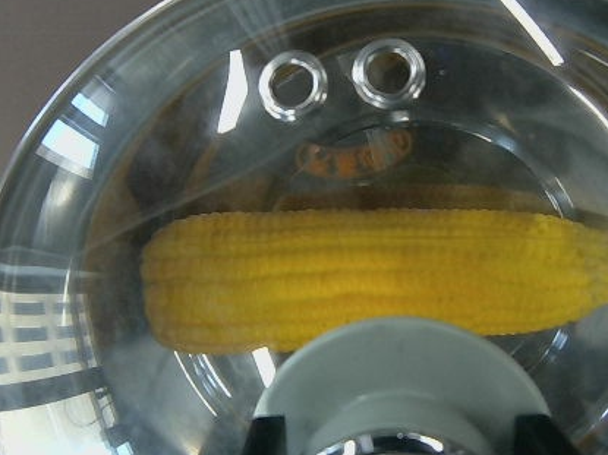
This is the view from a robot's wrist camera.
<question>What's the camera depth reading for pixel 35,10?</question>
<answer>31.8 cm</answer>
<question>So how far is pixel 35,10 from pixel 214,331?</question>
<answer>18.4 cm</answer>
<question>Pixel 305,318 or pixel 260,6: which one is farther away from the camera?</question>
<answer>pixel 305,318</answer>
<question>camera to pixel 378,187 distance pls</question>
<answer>23.3 cm</answer>
